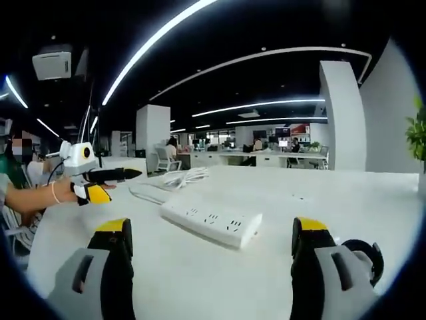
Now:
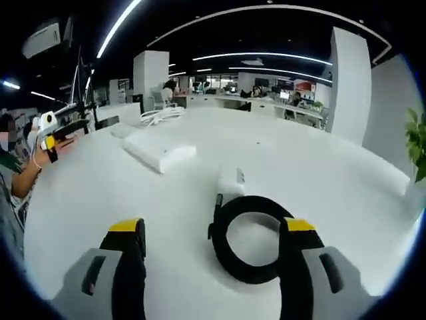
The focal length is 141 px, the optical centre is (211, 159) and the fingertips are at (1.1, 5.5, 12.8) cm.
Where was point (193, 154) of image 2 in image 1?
[260, 222]
